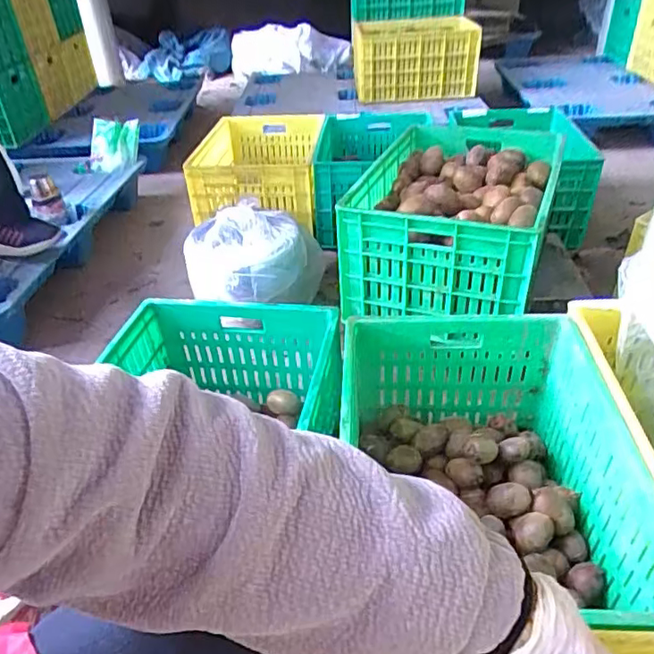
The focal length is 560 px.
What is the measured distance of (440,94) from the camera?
2.138 m

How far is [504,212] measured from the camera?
1.022 metres

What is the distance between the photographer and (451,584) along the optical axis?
25.6cm

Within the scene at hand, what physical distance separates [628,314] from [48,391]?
81.4cm

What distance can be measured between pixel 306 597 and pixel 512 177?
41.38 inches

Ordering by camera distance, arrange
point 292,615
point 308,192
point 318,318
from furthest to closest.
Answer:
point 308,192 → point 318,318 → point 292,615

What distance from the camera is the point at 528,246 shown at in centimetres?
88.5

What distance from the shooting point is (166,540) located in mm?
264

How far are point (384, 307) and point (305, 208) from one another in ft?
2.125

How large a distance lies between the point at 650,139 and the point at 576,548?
1.694 meters

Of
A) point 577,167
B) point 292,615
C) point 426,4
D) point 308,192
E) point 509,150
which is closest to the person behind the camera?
point 292,615

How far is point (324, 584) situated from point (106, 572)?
100 millimetres

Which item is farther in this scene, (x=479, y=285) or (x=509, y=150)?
(x=509, y=150)

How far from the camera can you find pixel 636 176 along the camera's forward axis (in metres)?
1.874

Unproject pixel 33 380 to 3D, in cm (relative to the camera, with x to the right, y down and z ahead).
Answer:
(-12.0, 2.2, 22.8)

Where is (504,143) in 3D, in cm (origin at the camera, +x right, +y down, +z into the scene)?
(37.1, -38.3, 120.1)

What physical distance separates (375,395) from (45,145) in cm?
187.4

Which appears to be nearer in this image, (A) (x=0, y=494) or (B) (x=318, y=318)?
(A) (x=0, y=494)

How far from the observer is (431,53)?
6.138 ft

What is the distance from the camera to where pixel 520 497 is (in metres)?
0.769

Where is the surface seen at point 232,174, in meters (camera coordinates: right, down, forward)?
(-0.258, -0.415, 1.557)

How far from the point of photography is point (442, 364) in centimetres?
92.4

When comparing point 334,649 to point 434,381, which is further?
point 434,381
